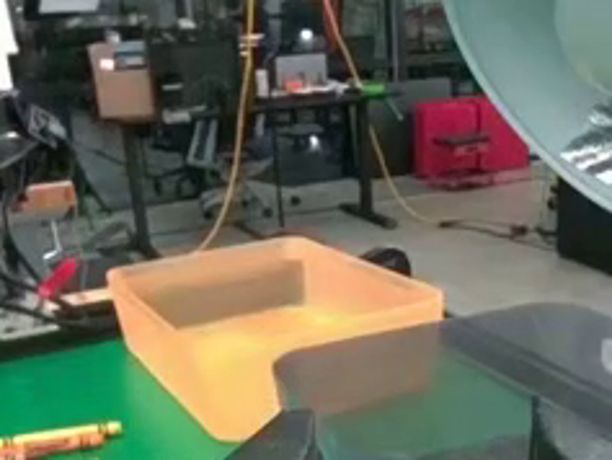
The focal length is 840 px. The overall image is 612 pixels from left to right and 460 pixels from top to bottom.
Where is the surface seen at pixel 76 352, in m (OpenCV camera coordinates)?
(-0.192, 0.104, 0.713)

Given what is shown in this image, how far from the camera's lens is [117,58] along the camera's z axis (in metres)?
3.753

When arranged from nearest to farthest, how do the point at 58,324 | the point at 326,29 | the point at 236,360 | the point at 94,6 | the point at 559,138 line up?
the point at 559,138, the point at 236,360, the point at 58,324, the point at 94,6, the point at 326,29

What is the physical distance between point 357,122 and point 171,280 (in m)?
3.955

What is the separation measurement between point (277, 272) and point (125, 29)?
132.92 inches

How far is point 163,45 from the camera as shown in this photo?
3.790 m

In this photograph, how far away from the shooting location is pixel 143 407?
1.951 feet

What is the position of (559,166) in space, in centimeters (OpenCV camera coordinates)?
(9.5, -2.4, 31.5)

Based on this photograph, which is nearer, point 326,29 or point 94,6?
point 94,6

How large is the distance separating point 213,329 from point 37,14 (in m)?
3.260

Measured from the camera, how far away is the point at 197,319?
2.519ft

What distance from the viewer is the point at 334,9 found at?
443.4 cm

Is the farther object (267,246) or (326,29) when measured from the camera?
(326,29)

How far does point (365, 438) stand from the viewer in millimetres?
474

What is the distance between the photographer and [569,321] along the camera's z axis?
0.499 meters

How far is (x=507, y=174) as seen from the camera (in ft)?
17.512

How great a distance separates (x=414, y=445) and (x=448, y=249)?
11.620ft

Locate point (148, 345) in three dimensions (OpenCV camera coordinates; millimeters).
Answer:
(-117, 87, 636)

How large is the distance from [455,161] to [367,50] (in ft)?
3.520

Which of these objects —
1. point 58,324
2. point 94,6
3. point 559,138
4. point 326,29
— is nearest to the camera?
point 559,138

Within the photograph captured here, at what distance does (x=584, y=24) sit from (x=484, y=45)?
0.131ft

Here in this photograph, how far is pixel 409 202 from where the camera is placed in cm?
487.1
